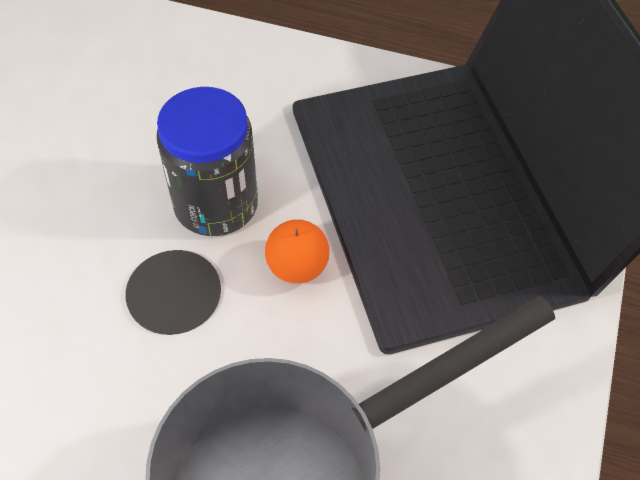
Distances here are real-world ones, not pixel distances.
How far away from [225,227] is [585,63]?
14.58 inches

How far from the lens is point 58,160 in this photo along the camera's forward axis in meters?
0.859

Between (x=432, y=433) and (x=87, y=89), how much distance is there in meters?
0.534

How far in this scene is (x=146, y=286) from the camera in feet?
2.539

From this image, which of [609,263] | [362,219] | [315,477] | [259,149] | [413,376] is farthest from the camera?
[259,149]

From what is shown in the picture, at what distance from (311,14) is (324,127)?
1.287m

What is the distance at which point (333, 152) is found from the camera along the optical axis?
2.801 feet

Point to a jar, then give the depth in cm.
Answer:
(208, 160), 70.8 cm

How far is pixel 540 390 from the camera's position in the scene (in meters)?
0.726

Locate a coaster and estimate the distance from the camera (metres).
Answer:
(173, 292), 0.771 metres

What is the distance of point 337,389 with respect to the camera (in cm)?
62.8

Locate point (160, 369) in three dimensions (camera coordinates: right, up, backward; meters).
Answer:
(-0.144, -0.117, -0.733)

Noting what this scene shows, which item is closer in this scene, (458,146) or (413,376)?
(413,376)

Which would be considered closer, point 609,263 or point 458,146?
point 609,263

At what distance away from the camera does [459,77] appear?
2.997 feet

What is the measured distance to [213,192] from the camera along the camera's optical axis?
29.23 inches

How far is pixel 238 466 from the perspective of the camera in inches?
26.85

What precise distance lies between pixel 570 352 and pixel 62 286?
0.480m

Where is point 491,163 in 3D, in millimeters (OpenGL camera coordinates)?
(178, 80, -847)
